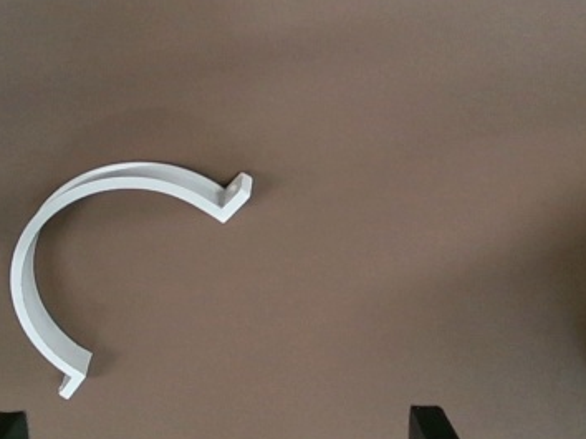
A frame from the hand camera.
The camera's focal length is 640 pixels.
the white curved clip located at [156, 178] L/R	Left.
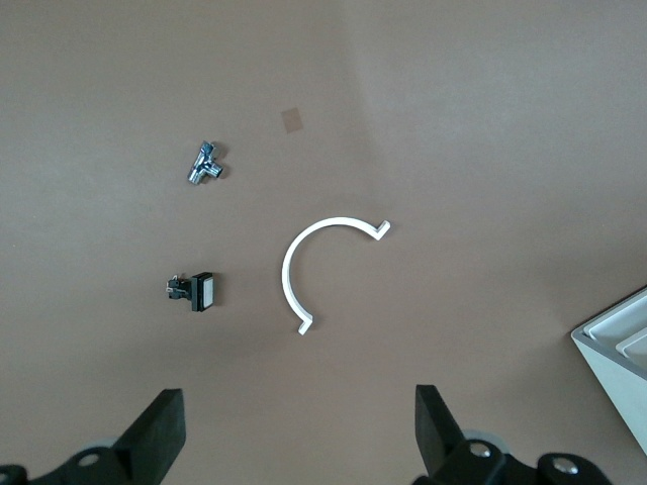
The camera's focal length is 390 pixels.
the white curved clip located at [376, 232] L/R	Right.
